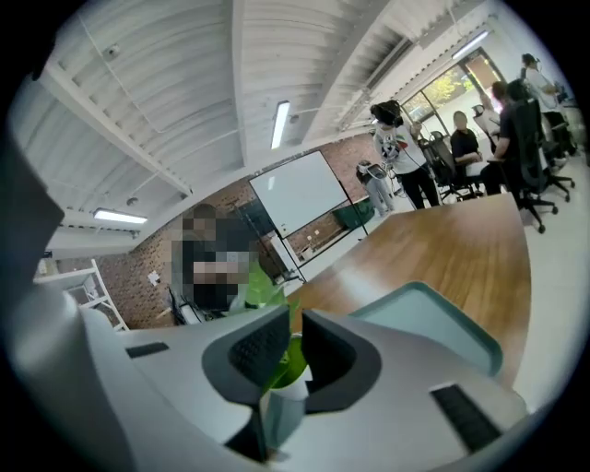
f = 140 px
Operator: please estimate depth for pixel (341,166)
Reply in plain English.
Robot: That's 368 centimeters.
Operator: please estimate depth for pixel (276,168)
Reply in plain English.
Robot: That's 179 centimeters.
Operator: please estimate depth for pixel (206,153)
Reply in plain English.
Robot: That's 220 centimeters.
